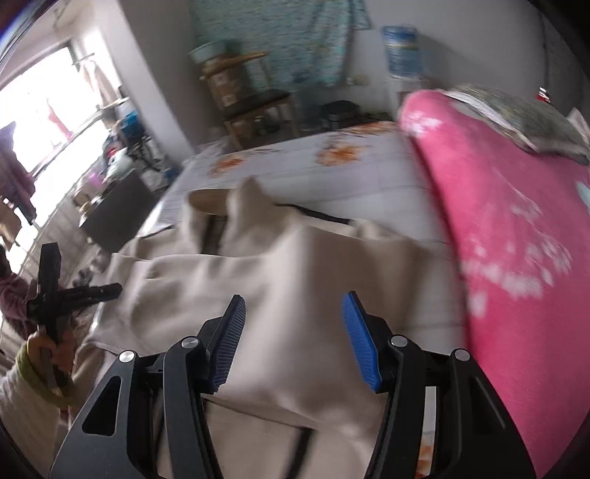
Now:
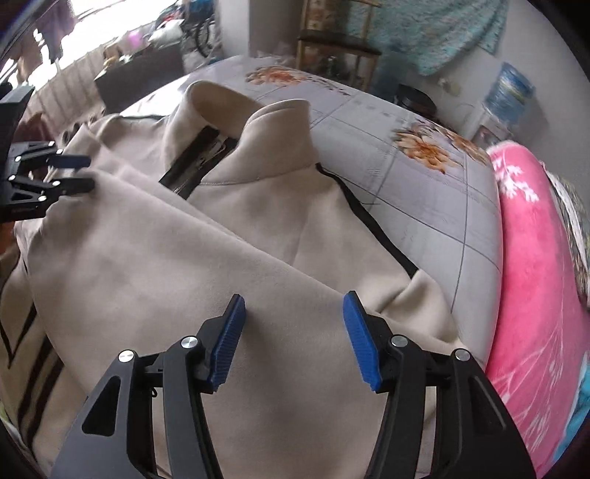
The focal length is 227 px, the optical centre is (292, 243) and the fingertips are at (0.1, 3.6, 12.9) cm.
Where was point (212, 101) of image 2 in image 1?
[203, 200]
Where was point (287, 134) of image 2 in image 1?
[251, 197]
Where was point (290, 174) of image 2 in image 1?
[264, 216]
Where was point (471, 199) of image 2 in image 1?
[384, 162]
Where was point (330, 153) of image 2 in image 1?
[282, 195]
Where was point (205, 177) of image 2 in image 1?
[221, 241]
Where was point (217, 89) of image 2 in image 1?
[201, 193]
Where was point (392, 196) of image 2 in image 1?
[329, 195]
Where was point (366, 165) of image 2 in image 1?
[306, 189]
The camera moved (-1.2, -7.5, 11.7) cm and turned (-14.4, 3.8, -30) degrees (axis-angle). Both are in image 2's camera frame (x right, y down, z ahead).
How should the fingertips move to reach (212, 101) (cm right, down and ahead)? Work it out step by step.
In image 1: (203, 200)
Lens distortion: too large to triangulate
Depth ≈ 17.8 cm
Right of the camera ≈ -7.7 cm
Down from the camera ≈ -13.6 cm
Offset = (right, down, depth) − fingertips = (-7.7, -13.6, 17.8) − (0.1, 3.6, 12.9) = (-7.8, -17.2, 4.9) cm
Would the fingertips close on that exact spot? no
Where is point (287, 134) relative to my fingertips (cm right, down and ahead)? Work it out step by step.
In image 1: (251, 197)
Lens distortion: too large to triangulate
Depth ≈ 15.5 cm
Right of the camera ≈ -0.4 cm
Down from the camera ≈ -8.1 cm
Offset = (right, down, depth) − fingertips = (-0.4, -8.1, 15.5) − (0.1, 3.6, 12.9) = (-0.5, -11.7, 2.6) cm
Would the fingertips close on that exact spot? no
